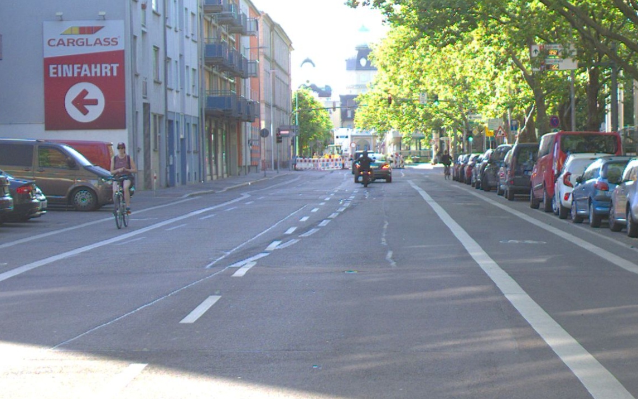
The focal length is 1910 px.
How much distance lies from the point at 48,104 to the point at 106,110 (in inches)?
84.6

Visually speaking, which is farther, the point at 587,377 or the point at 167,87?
the point at 167,87

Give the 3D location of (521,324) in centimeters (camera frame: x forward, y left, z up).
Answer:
(1689, -179, -110)

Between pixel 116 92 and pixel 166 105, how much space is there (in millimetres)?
7001

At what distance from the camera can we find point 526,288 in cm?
2097

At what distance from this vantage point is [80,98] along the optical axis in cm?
7149

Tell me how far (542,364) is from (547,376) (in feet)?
1.94

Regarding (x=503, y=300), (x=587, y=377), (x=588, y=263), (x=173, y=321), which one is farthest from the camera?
(x=588, y=263)

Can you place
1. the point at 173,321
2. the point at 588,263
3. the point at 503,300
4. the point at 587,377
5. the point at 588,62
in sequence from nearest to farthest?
the point at 587,377
the point at 173,321
the point at 503,300
the point at 588,263
the point at 588,62

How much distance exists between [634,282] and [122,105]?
50.7m

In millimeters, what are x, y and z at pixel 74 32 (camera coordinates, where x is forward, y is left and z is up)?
(71425, 9092, 6176)

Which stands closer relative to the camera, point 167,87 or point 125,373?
point 125,373

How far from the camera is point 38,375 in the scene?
1331 cm

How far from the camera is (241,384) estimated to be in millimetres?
12755

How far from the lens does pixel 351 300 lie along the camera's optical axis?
1933cm

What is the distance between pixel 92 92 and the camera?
71436mm

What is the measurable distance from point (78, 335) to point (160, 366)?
8.15ft

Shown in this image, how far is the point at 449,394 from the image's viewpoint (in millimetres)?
12199

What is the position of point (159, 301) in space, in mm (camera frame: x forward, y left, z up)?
(19162, 1595, -1014)

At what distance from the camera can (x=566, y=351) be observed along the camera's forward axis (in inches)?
578

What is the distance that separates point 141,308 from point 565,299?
437cm

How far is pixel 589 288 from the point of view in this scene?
2108 cm
